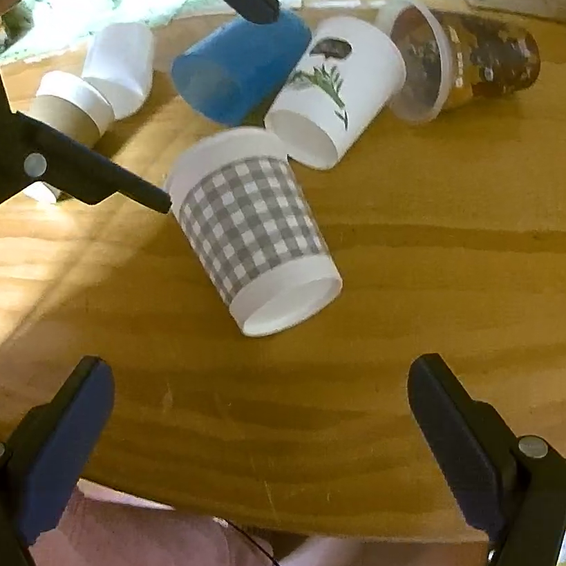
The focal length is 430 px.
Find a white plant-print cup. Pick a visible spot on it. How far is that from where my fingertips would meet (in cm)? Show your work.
Where the fingertips would meet: pixel (266, 362), depth ≈ 12.9 cm
White plant-print cup: pixel (332, 95), depth ≈ 23.3 cm
Ahead = object depth - fingertip depth = 23.3 - 12.9 = 10.4 cm
Right of the fingertips ≈ 3.9 cm
Down from the fingertips ≈ -12.2 cm
Straight-line distance = √(ahead² + right² + down²) = √(10.4² + 3.9² + (-12.2)²) = 16.5 cm
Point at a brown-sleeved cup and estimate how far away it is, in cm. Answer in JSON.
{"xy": [73, 109], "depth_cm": 27.9}
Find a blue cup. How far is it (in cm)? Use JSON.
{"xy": [239, 71], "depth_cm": 27.1}
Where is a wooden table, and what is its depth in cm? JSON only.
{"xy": [498, 254], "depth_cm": 21.7}
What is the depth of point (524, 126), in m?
0.266
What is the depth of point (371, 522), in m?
0.157
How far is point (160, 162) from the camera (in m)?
0.304
